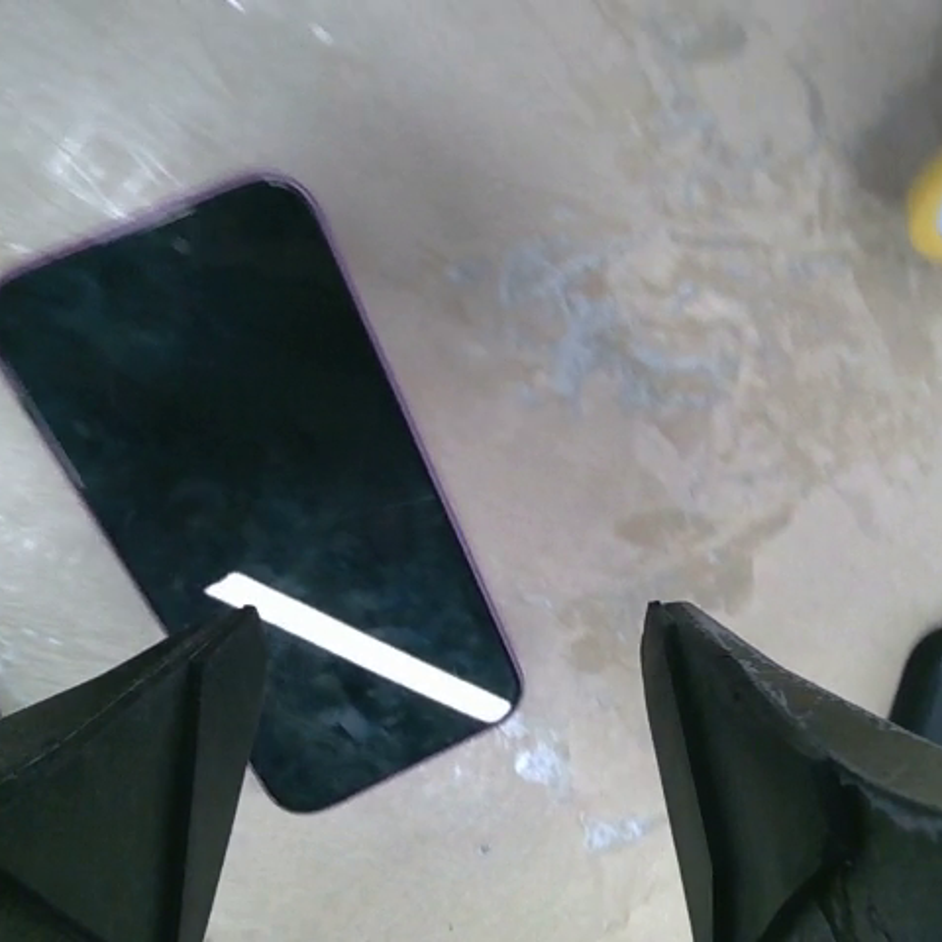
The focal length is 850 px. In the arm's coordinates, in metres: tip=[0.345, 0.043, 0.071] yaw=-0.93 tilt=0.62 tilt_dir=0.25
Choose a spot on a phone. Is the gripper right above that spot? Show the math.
Phone: pixel (179, 338)
Spot straight below the gripper: (406, 528)
Offset right in the picture: about -0.046 m
Offset up in the picture: about 0.045 m
Picture right, in the arm's axes = (cos(yaw), sin(yaw)) = (cos(-0.93), sin(-0.93)) = (0.598, -0.802)
Picture up, in the arm's axes = (-sin(yaw), cos(yaw)) = (0.802, 0.598)
Move = offset right * picture right + offset up * picture up = -0.046 * (0.598, -0.802) + 0.045 * (0.802, 0.598) = (0.009, 0.064) m
Goal = tip + move = (0.345, 0.043) + (0.009, 0.064) = (0.354, 0.107) m
Distance to move = sqrt(0.009^2 + 0.064^2) = 0.065 m
Lined up (within 0.02 m)? 0.065 >= 0.02, so no
